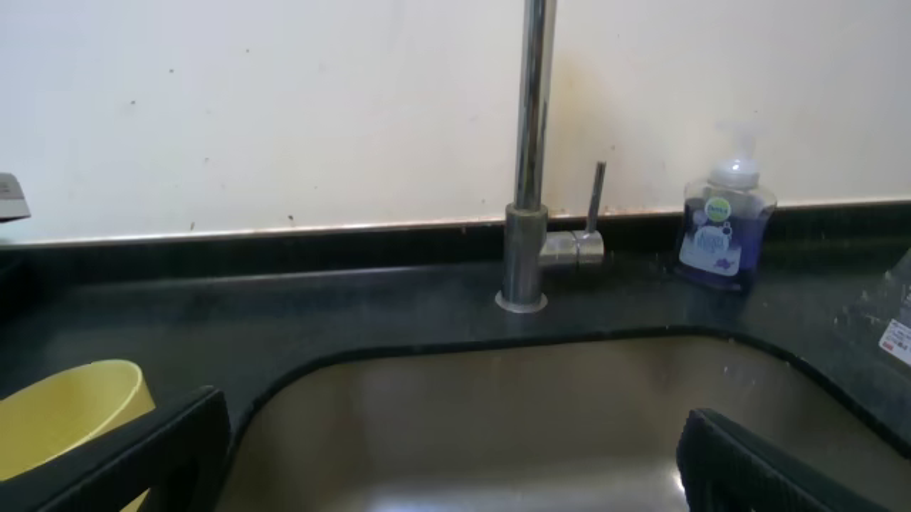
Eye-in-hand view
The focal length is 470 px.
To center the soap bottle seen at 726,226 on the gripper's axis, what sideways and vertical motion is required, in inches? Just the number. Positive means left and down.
(-9.4, 3.7)
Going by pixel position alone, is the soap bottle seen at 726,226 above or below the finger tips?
above
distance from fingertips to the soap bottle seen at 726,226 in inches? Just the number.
16.1
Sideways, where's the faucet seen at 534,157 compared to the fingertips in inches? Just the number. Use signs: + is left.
-2.2
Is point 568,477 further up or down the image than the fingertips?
down
